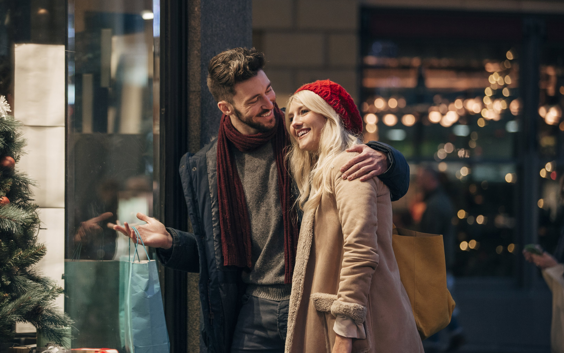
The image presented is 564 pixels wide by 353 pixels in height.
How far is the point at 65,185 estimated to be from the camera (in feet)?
18.4

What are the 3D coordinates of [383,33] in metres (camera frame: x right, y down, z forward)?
(1.55, -2.18, 15.62)

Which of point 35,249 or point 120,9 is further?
point 120,9

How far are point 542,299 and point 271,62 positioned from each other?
545 centimetres

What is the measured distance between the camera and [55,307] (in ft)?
17.4

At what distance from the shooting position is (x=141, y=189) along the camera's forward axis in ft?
20.9

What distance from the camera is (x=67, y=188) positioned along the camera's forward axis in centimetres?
562

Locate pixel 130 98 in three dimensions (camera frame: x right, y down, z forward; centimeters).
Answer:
(-93, -48, 632)

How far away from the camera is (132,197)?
6.30m

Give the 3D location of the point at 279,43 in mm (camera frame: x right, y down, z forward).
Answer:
(-34, -1879, 14477)

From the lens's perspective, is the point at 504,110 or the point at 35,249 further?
the point at 504,110

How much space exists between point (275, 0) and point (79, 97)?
30.0 ft

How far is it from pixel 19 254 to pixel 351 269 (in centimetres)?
186

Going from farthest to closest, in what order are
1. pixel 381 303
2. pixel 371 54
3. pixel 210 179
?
pixel 371 54 > pixel 210 179 > pixel 381 303

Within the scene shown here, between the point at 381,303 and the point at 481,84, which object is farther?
the point at 481,84

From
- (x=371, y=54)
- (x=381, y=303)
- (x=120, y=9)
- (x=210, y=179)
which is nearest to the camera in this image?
(x=381, y=303)

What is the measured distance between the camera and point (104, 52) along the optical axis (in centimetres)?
602

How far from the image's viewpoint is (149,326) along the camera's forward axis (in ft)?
15.7

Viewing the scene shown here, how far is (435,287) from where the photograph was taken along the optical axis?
4.51m

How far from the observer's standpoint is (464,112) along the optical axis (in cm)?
1642

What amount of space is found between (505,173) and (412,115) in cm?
179

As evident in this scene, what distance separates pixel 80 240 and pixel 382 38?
35.4 feet

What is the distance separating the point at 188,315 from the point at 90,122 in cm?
145
